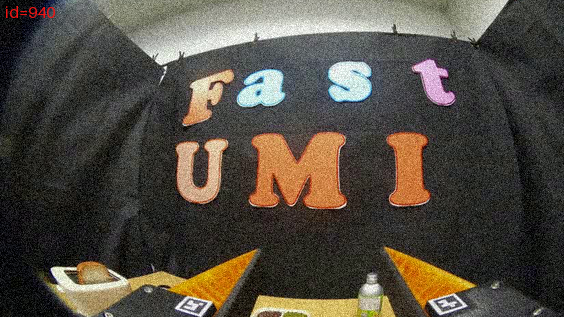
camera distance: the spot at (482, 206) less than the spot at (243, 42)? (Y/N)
Y
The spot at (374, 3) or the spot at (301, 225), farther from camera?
the spot at (374, 3)
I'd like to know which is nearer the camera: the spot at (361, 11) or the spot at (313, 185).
the spot at (313, 185)
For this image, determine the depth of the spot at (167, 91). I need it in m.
approximately 1.26 m
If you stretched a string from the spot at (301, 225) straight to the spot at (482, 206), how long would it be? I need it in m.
approximately 0.69 m
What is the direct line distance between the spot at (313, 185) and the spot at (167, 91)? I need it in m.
approximately 1.16 m
